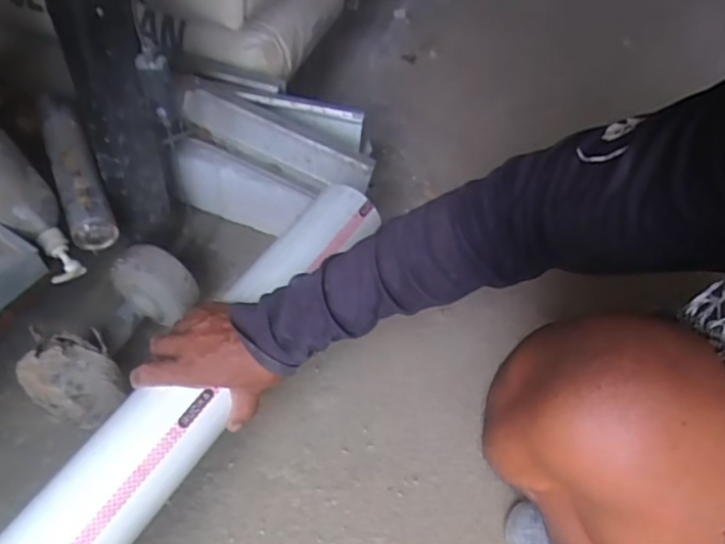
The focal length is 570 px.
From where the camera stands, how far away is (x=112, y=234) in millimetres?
690

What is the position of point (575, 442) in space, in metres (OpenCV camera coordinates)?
(0.101, 0.081, 0.268)

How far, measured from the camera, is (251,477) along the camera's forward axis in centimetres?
64.5

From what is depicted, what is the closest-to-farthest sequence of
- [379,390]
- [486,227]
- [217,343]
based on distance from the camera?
[486,227], [217,343], [379,390]

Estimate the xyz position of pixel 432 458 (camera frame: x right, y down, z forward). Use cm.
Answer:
(8.4, 22.8, 67.8)

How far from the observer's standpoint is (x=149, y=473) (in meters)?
0.469

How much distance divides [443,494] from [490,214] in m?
0.380

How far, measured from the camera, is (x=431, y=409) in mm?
721

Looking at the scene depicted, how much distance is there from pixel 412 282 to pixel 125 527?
1.029 feet

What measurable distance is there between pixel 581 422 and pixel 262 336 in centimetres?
28.5

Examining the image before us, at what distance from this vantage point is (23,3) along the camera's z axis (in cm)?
95.9

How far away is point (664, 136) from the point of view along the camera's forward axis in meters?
0.322

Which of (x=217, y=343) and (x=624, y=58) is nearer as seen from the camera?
(x=217, y=343)

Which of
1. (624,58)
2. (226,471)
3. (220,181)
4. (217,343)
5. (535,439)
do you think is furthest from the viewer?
(624,58)

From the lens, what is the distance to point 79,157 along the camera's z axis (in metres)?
0.706

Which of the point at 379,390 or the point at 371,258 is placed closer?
the point at 371,258

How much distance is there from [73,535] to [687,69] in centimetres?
159.8

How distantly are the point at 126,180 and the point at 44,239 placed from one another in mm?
119

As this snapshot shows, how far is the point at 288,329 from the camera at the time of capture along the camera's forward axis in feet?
1.549

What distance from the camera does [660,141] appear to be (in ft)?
1.060

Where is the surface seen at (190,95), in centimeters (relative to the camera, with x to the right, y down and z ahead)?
(-23.7, -24.0, 79.2)

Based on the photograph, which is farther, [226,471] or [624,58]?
[624,58]

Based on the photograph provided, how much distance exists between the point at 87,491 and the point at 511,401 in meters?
0.357
